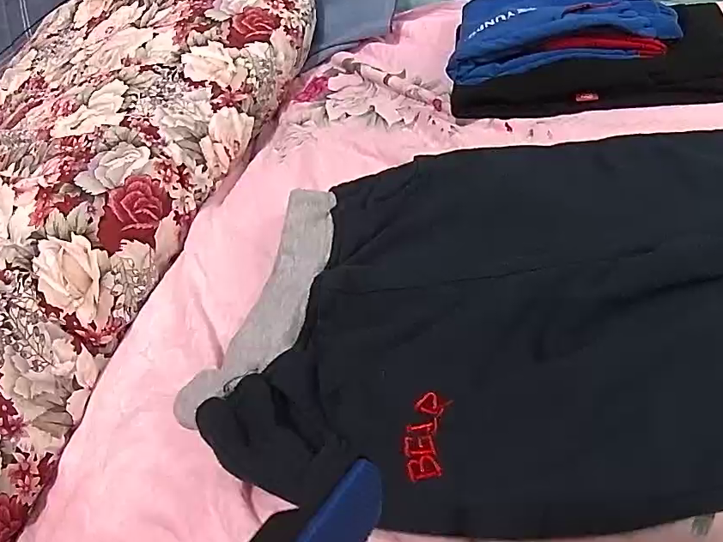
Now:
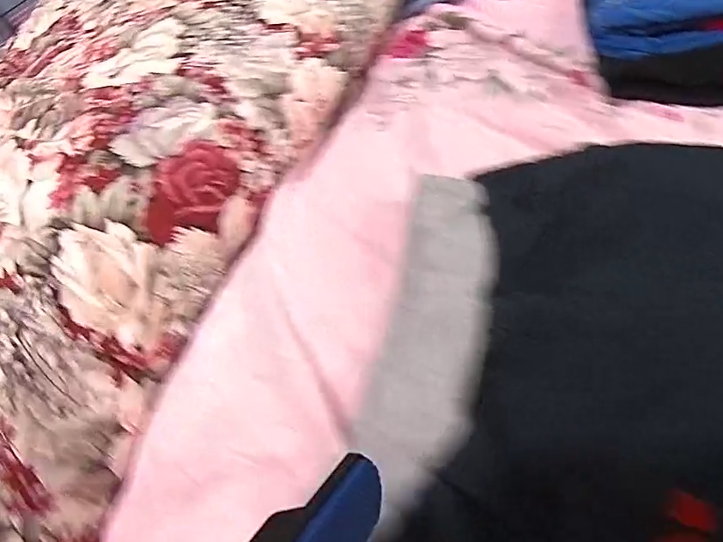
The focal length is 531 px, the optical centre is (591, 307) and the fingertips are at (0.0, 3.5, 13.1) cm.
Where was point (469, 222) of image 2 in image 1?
[319, 221]
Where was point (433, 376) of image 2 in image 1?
[277, 322]
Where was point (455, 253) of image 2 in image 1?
[306, 243]
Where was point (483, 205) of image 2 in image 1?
[331, 208]
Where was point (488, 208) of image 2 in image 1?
[333, 210]
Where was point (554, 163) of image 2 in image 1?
[391, 173]
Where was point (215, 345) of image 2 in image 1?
[148, 326]
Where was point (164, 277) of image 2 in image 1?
[112, 275]
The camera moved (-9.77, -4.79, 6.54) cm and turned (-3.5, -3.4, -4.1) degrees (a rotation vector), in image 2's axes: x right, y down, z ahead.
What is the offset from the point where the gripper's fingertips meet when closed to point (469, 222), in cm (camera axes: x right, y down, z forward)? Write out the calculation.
In image 1: (319, 221)
Lens distortion: too large to triangulate
Depth by eye ≈ 27.2 cm
Right of the camera ≈ -6.5 cm
Down from the camera ≈ -4.5 cm
From the fingertips = (right, down, depth) - fingertips = (-6.5, -4.5, 27.2) - (0.0, 3.5, 13.1) = (-6.5, -8.0, 14.1) cm
Would closing now pinch that exact spot? no
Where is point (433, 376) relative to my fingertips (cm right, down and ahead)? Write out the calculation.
In image 1: (277, 322)
Lens distortion: too large to triangulate
Depth by eye ≈ 21.0 cm
Right of the camera ≈ -6.5 cm
Down from the camera ≈ 2.8 cm
From the fingertips = (right, down, depth) - fingertips = (-6.5, 2.8, 21.0) - (0.0, 3.5, 13.1) = (-6.5, -0.7, 7.9) cm
Would closing now pinch that exact spot? no
